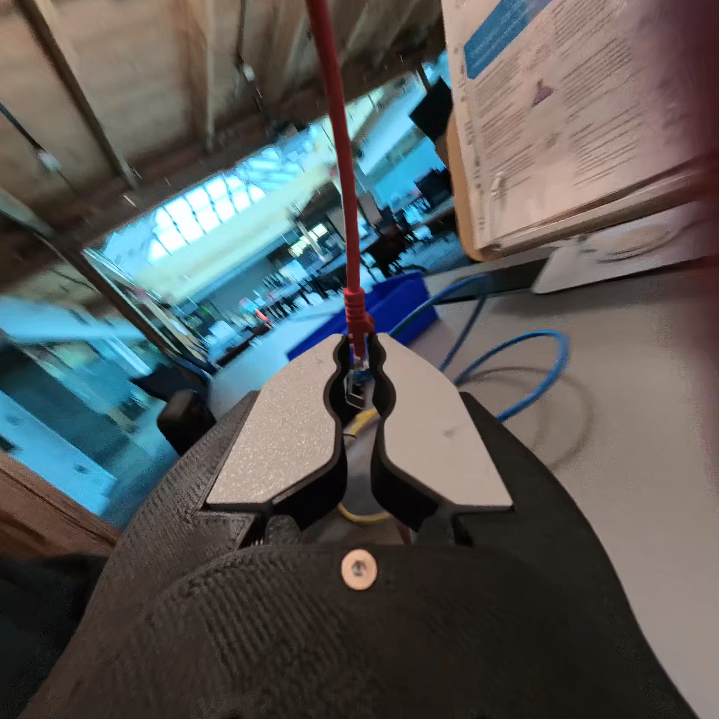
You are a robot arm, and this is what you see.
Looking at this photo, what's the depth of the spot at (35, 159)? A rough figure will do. 319 centimetres or so.
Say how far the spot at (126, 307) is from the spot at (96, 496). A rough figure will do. Close to 262 centimetres.
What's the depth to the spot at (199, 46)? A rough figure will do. Roughly 307 centimetres.
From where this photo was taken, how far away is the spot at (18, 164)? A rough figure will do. About 311 centimetres from the camera.
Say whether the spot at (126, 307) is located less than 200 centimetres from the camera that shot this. No
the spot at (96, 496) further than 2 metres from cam Yes
